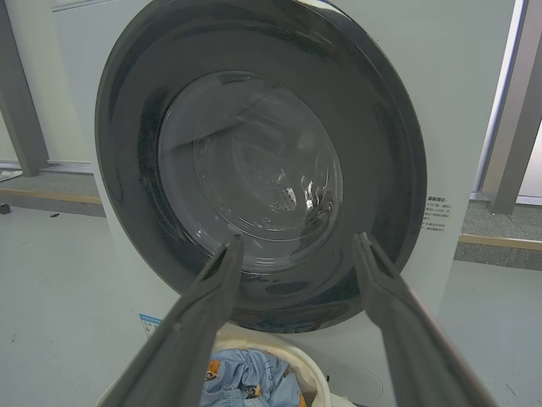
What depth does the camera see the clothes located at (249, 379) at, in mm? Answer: around 434 millimetres
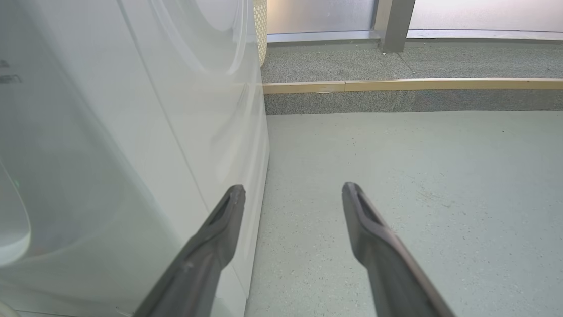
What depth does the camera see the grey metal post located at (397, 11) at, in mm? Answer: around 840 millimetres
